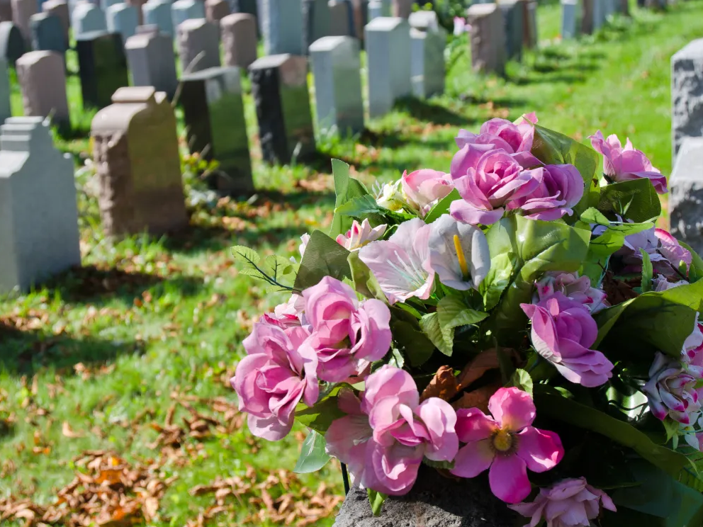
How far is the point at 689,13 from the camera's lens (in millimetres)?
17903

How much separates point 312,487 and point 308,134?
17.3 feet

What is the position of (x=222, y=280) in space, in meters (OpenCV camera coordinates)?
(-0.81, 0.10, 6.64)

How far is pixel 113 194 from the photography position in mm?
7257

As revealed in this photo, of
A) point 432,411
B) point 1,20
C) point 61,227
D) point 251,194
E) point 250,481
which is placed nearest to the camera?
point 432,411

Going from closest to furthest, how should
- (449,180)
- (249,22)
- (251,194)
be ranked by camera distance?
(449,180), (251,194), (249,22)

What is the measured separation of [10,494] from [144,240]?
122 inches

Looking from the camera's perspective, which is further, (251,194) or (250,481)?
(251,194)

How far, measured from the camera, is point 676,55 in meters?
5.03

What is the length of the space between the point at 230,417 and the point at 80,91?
332 inches

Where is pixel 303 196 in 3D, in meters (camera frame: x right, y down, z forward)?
(-0.38, -0.53, 8.34)

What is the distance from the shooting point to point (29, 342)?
584cm

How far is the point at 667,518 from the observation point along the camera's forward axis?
71.2 inches

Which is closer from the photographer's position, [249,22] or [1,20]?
[249,22]

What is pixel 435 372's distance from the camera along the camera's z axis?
185cm

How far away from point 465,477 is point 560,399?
20cm

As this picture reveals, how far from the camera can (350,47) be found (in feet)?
32.9

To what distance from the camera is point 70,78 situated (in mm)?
15108

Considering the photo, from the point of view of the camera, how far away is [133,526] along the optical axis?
4131mm

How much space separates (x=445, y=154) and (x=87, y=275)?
12.0ft

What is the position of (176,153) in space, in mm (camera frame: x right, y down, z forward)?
(-1232, -774, 7455)

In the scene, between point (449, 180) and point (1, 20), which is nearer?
point (449, 180)

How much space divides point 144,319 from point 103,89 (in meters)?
6.46
